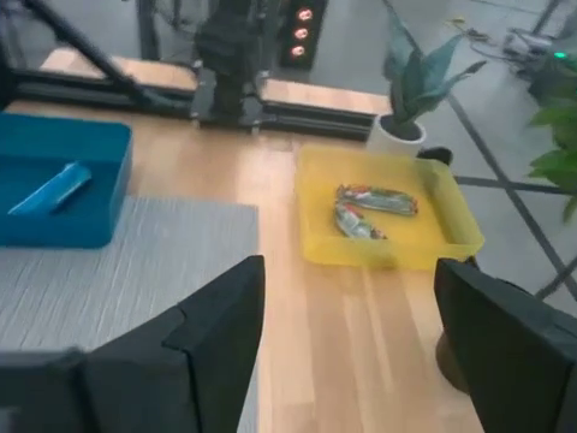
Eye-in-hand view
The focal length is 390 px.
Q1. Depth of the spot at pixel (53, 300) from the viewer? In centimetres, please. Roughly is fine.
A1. 44 cm.

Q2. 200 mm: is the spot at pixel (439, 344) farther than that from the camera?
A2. Yes.

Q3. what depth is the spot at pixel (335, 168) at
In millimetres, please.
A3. 655 mm.

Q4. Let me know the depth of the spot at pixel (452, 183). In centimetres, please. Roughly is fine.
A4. 61 cm.

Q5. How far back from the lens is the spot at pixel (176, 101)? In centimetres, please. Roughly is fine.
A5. 70 cm.

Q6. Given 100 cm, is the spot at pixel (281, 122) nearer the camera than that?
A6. Yes.

